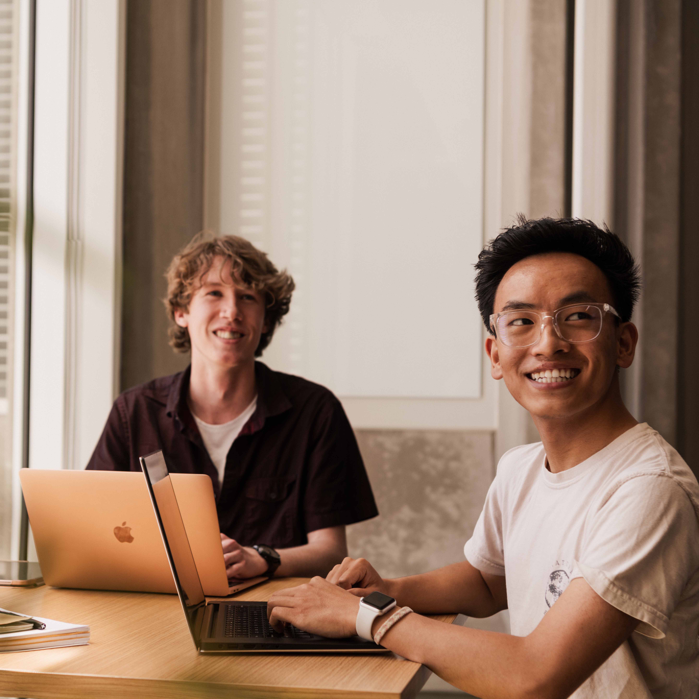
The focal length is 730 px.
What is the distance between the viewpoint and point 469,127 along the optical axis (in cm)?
296

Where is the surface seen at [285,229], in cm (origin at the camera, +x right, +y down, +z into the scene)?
(-27, -50, 303)

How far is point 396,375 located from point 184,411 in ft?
3.96

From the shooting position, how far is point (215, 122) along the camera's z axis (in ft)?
10.1

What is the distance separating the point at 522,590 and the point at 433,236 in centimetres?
201

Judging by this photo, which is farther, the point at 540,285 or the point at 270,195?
the point at 270,195

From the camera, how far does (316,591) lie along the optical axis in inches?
40.3

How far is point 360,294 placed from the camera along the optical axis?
2.99 metres

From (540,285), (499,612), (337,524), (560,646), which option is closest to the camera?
(560,646)

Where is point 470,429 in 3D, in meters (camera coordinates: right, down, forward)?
(0.48, 0.32, 2.89)

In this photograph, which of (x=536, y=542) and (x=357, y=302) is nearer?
(x=536, y=542)

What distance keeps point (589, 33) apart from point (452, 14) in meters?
0.57

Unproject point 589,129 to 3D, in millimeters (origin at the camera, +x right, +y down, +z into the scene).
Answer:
(897, -819, 2707)

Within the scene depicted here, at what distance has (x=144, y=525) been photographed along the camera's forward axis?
122cm

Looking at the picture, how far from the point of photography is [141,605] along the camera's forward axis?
1.20m

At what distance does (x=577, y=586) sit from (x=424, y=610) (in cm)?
37

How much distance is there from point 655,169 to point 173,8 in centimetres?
197

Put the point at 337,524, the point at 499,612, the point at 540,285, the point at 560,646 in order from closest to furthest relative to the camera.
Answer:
1. the point at 560,646
2. the point at 540,285
3. the point at 337,524
4. the point at 499,612

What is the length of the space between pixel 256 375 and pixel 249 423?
6.5 inches

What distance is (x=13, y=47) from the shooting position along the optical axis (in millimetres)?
2170

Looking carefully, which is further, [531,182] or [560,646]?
[531,182]

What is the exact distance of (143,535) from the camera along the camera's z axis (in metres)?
1.23

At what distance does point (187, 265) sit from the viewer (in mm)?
2098
